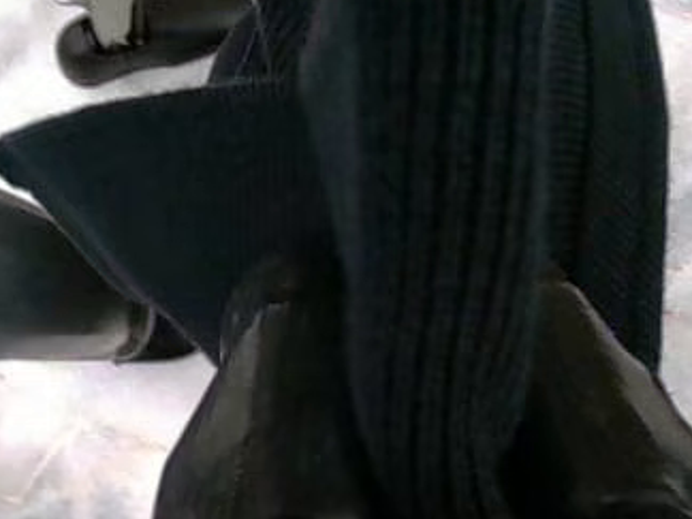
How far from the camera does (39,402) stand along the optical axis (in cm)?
80.8

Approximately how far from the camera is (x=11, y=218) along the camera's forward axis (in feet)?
1.130

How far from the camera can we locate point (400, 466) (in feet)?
0.190

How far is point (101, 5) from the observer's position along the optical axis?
65.2 centimetres

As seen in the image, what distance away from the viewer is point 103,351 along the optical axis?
1.561 feet

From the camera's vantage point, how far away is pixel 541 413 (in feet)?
0.204
